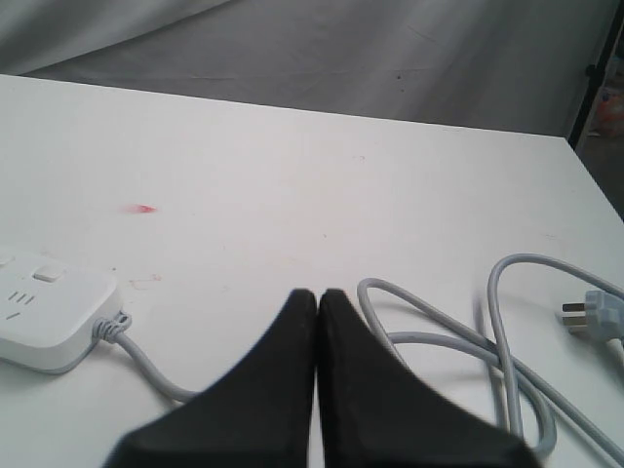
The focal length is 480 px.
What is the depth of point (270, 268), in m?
0.398
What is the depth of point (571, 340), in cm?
35.9
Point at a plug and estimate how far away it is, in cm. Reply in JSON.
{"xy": [597, 317], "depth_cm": 34.9}
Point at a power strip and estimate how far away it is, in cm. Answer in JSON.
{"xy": [53, 301], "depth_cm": 31.1}
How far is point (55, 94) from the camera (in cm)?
66.0
